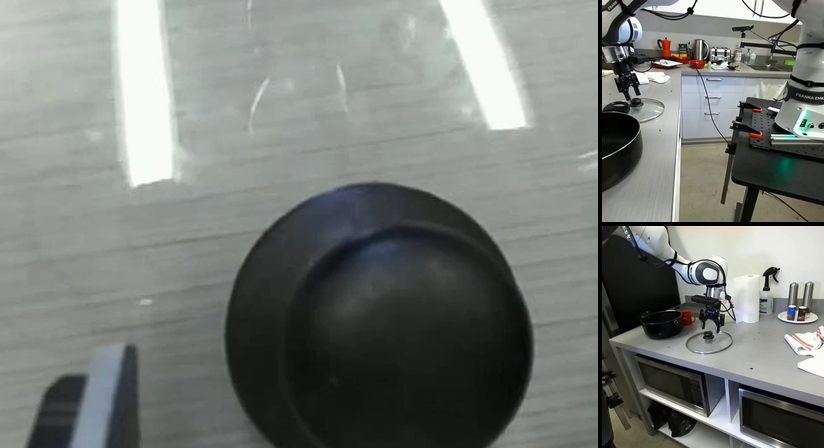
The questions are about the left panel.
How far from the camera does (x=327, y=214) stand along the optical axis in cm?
18.3

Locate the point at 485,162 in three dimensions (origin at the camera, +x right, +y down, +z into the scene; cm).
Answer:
(4.4, -1.4, 22.9)

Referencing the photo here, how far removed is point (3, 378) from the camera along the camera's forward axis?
210 millimetres

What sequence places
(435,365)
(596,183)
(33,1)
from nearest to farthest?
1. (435,365)
2. (33,1)
3. (596,183)

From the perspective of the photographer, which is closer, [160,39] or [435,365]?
[435,365]

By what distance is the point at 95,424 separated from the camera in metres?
0.125

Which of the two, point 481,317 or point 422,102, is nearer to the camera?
point 481,317

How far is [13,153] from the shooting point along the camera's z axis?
8.28 inches

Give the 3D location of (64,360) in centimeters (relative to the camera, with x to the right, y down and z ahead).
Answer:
(-5.5, 3.2, 21.2)

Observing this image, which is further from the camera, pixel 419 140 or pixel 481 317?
pixel 419 140

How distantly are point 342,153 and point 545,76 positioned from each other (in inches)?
2.05

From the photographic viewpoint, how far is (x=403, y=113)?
0.226 meters

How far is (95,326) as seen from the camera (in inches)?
8.39

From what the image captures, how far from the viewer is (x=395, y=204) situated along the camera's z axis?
0.609ft

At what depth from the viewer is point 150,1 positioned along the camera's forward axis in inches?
8.49

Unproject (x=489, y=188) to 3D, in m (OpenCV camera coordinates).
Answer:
(0.045, -0.008, 0.229)

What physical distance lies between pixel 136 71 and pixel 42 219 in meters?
0.040

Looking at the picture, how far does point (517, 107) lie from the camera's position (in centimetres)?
23.0

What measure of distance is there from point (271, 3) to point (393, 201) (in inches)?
2.49

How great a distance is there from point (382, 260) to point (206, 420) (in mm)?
71

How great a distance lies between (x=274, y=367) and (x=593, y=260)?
9.7 centimetres

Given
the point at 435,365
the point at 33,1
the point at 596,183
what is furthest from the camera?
the point at 596,183

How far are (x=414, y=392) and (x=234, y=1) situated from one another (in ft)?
0.334
